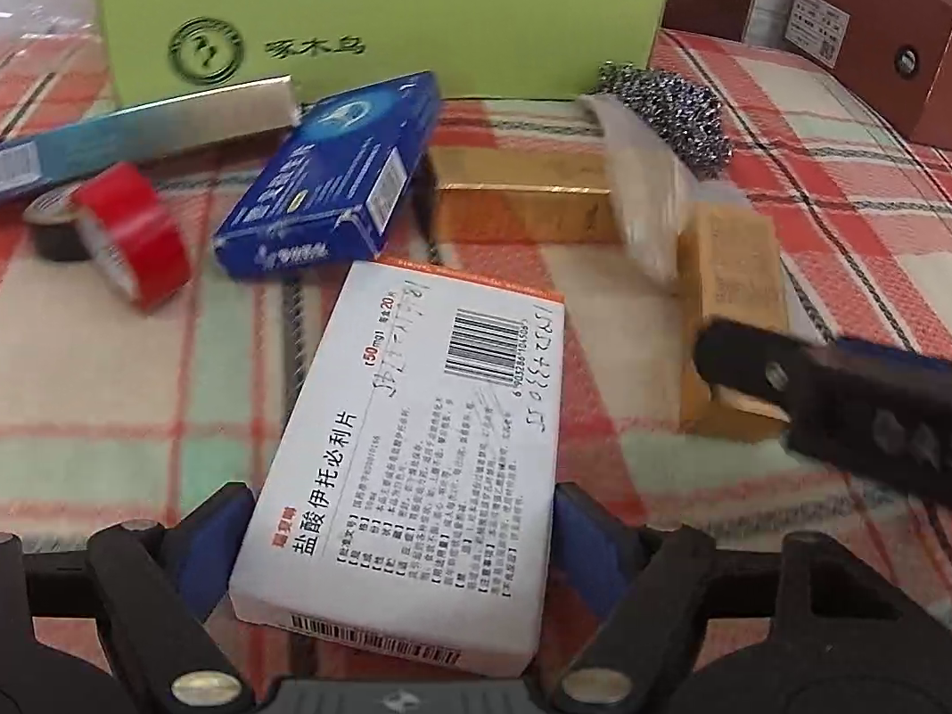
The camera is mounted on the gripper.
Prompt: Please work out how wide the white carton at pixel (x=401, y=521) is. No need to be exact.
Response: 6 cm.

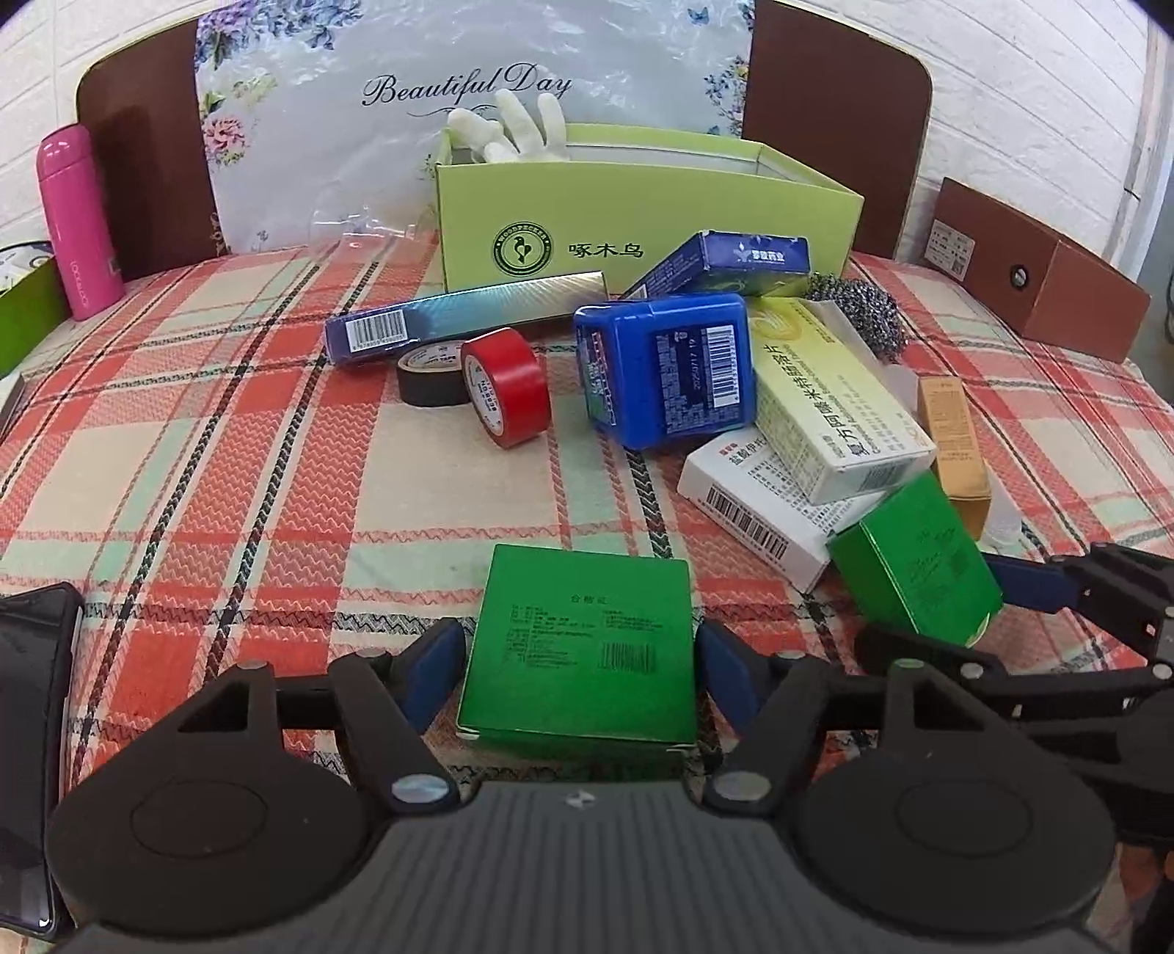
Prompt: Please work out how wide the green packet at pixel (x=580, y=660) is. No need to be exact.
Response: 6 cm.

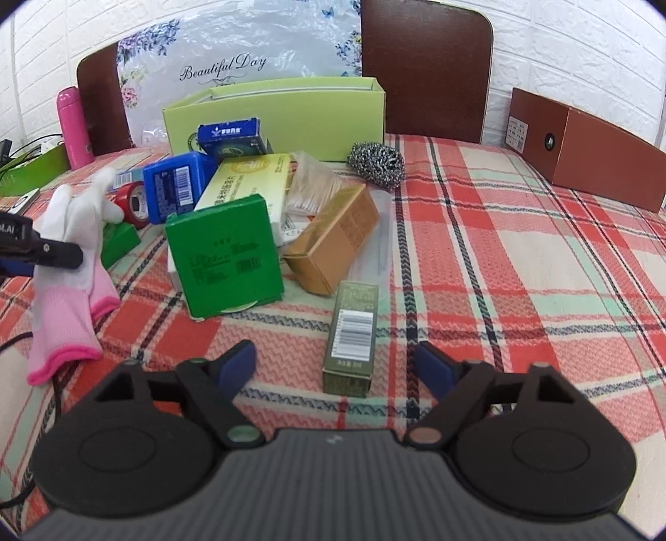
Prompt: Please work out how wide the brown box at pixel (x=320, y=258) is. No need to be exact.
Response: 4 cm.

